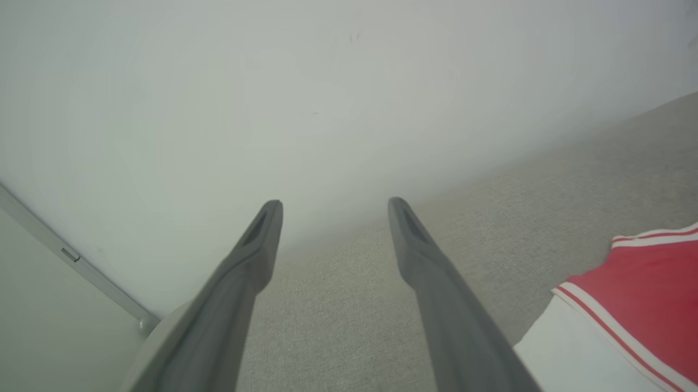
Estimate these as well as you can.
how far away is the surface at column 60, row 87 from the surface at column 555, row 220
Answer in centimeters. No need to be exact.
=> 73 cm
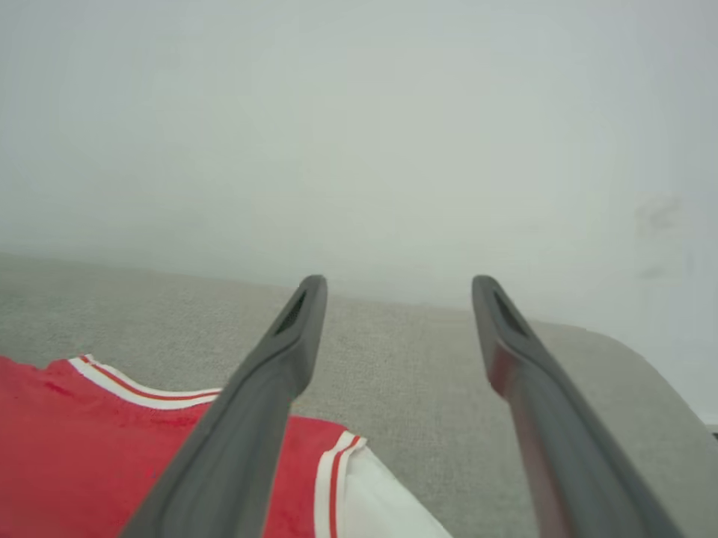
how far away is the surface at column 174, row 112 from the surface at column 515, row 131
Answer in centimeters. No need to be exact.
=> 50 cm
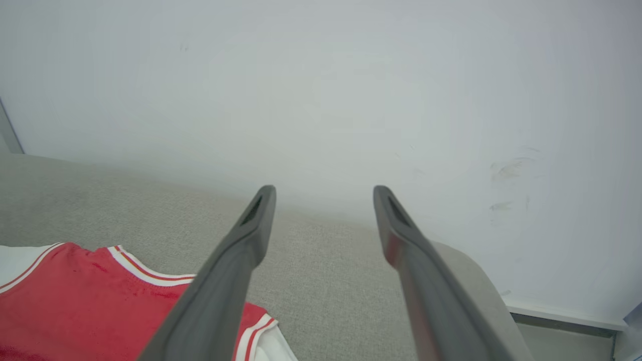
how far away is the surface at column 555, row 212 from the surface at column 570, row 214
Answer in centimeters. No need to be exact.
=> 3 cm
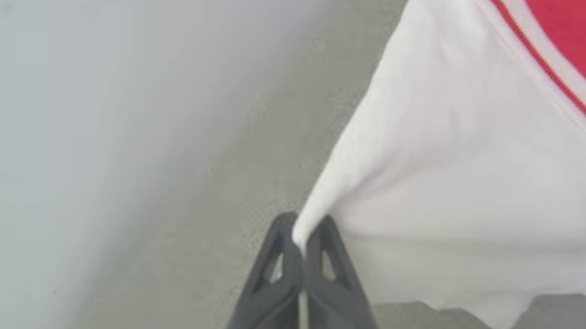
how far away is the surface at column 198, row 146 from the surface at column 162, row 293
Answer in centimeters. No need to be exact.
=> 24 cm
